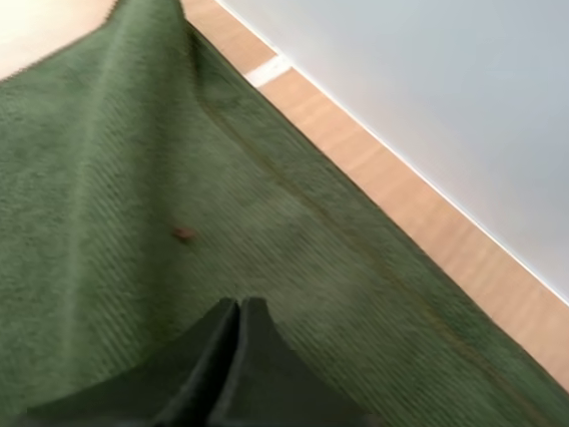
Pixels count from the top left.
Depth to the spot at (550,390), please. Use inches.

Around 5.2 in.

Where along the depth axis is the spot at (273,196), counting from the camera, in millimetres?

It's 165 mm away.

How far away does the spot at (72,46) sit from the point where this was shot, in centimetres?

It's roughly 21.2 cm from the lens.

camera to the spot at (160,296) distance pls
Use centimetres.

Around 13.5 cm.

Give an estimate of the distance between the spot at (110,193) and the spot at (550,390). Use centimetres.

It comes to 17.1 cm.

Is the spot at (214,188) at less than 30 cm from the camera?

yes

